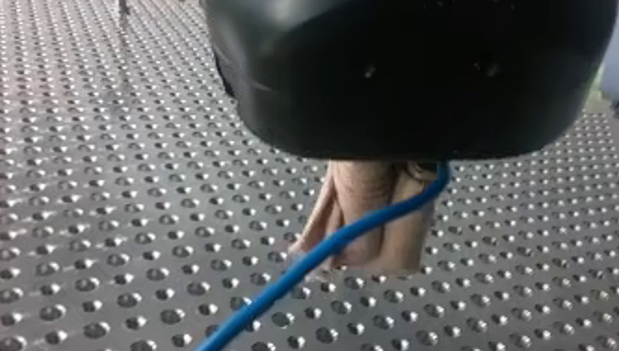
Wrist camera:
the depth at the perforated metal table at pixel (56, 205)? Tell me briefly. The perforated metal table at pixel (56, 205) sits about 29.5 cm away.
Depth to pixel (605, 156), please. Tell me briefly. Looks like 47.8 cm.
Can you estimate how far the perforated metal table at pixel (56, 205) is from pixel (199, 34)? Tell me briefly. Roughly 34.6 cm.
Please report the distance between the lens and pixel (197, 188). Tell me briefly. Depth: 32.8 cm.
Find the distance between pixel (194, 188) and pixel (605, 156). Tell me briefly. They're about 35.6 cm apart.
What's the distance to pixel (194, 188) from the camera position? Tell me briefly. Roughly 32.8 cm.
Is pixel (199, 34) less than 100 cm from the camera? yep
